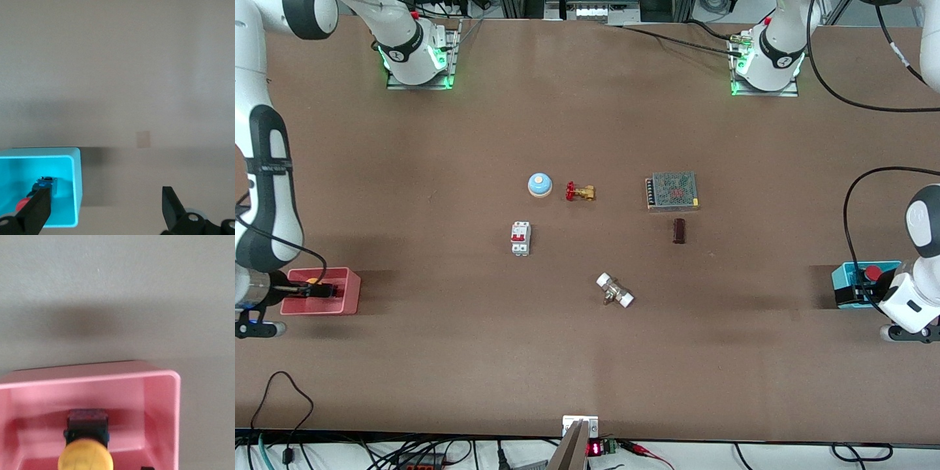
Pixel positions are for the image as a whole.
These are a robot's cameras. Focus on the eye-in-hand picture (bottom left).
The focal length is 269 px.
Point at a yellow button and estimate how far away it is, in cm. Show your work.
Pixel: (86, 467)
Edges: (62, 451), (109, 451)
Apparent size = 109 - 62 = 47 px
Actual size ≈ 3.3 cm
Depth = focal length × actual size / apparent size = 269 × 3.3 / 47 = 18.9 cm
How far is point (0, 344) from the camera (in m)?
0.246
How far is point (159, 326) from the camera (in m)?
0.247
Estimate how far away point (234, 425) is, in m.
0.275
